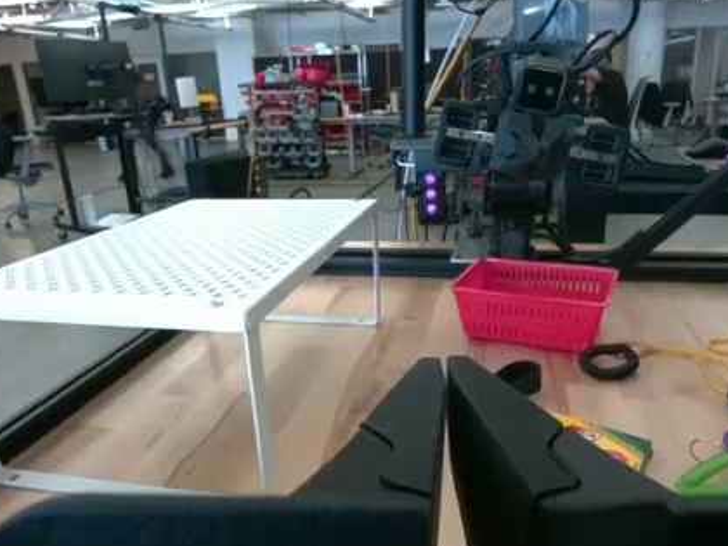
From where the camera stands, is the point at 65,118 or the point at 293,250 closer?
The point at 293,250
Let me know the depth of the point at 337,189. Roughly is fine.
435 centimetres
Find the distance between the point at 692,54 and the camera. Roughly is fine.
369 centimetres
